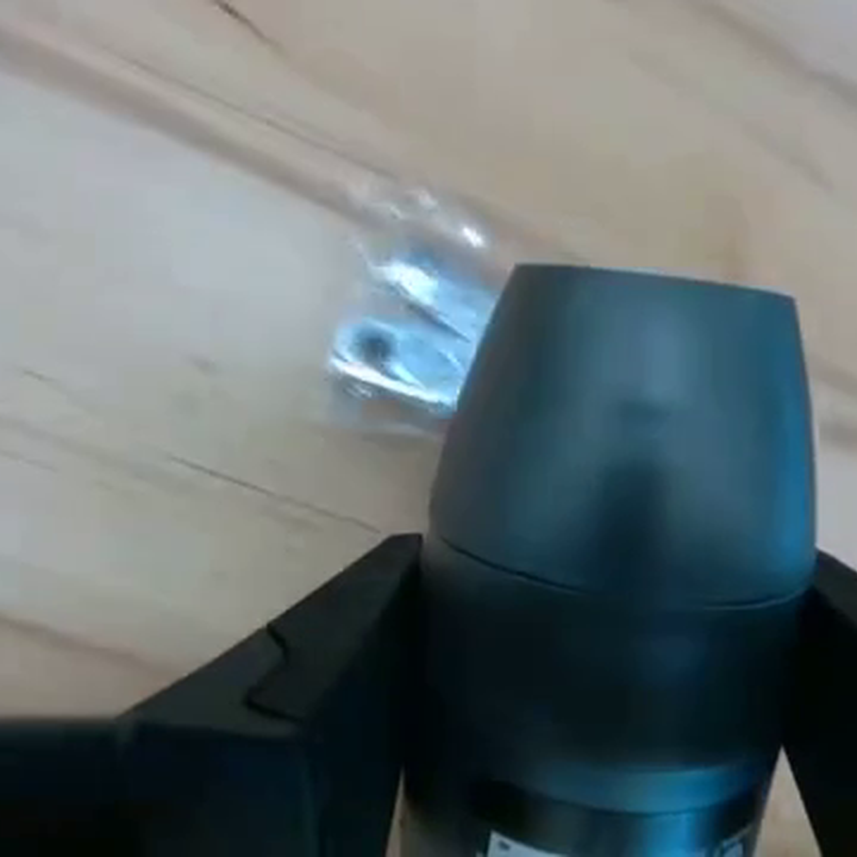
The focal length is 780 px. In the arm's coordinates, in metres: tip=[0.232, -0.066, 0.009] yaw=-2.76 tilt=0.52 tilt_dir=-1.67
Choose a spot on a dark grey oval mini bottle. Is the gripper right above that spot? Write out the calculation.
Dark grey oval mini bottle: at (622, 477)
Spot straight below the gripper: (591, 563)
Gap right in the image ≈ -0.010 m, after correcting for the viewing angle (in raw pixels, the point is right of the landing spot)
Gap up in the image ≈ 0.010 m
Image right, in the arm's axes = (cos(yaw), sin(yaw)) = (cos(-2.76), sin(-2.76)) = (-0.928, -0.372)
Image up, in the arm's axes = (-sin(yaw), cos(yaw)) = (0.372, -0.928)
Move = gap right × image right + gap up × image up = -0.010 × (-0.928, -0.372) + 0.010 × (0.372, -0.928) = (0.013, -0.006) m
Goal = tip + move = (0.232, -0.066) + (0.013, -0.006) = (0.245, -0.072) m
Length of the move = √(0.013² + (-0.006)²) = 0.014 m
Lined up (within 0.02 m)? 0.014 < 0.02, so yes
